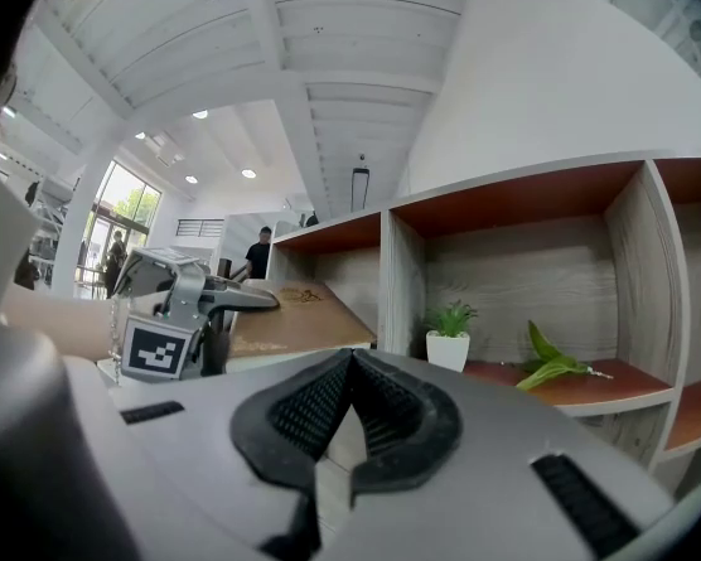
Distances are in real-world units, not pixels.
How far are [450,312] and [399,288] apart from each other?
0.244ft

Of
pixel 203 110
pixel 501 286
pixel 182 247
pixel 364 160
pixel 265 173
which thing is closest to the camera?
pixel 501 286

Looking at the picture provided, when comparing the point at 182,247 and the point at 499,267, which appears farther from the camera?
the point at 182,247

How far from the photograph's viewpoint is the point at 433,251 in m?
0.321

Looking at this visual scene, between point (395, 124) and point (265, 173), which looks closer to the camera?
point (395, 124)

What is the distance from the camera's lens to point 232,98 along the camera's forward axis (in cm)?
100.5

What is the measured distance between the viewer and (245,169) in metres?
4.586

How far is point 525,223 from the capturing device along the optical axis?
0.717ft

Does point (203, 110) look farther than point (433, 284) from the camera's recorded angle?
Yes

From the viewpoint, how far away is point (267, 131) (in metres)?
3.304

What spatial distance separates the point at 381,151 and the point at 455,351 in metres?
2.363

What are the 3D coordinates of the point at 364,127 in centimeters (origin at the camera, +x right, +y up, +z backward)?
(14.5, 157.7, -160.1)

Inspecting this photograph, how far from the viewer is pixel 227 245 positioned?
2777 mm

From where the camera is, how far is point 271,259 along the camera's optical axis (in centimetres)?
42.5

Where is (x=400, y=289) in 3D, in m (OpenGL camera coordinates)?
(0.065, -0.012, -0.245)

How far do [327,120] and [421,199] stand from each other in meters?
2.044

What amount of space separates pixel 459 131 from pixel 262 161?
520.6 centimetres

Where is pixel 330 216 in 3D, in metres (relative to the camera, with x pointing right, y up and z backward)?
(-0.408, 1.316, -3.734)

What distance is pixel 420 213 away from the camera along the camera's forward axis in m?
0.236

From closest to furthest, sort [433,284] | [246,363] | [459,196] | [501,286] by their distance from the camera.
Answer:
[246,363] < [459,196] < [501,286] < [433,284]

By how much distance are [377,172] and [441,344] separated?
261.5 centimetres

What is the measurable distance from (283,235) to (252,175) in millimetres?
6093

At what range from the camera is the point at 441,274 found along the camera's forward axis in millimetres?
307
